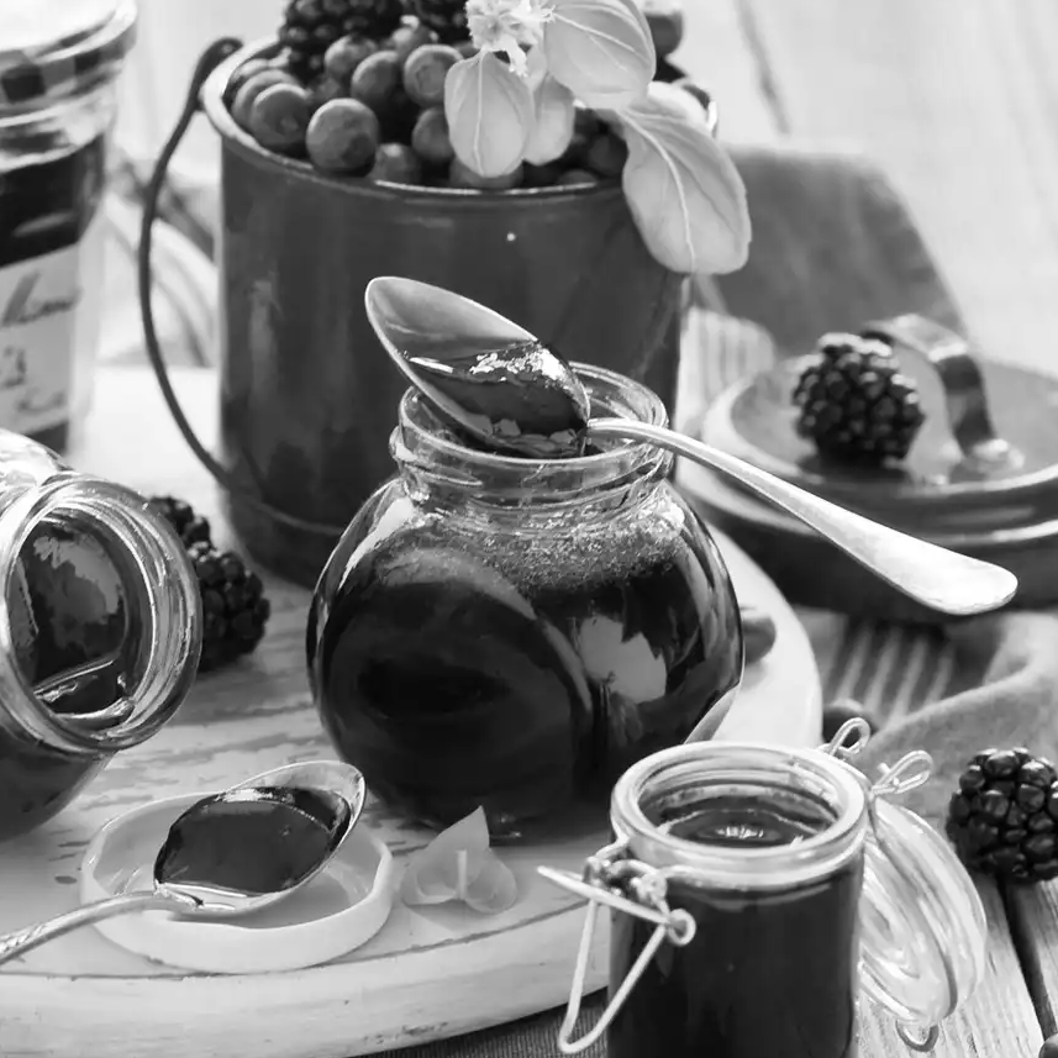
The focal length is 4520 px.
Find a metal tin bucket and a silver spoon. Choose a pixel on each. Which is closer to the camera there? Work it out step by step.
Metal tin bucket: at (330, 343), depth ≈ 90.7 cm
Silver spoon: at (559, 424), depth ≈ 80.1 cm
Depths: 80.1 < 90.7
Closer to the camera: silver spoon
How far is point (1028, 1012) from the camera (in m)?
0.83
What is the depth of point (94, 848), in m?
0.82
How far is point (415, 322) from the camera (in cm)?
81.4
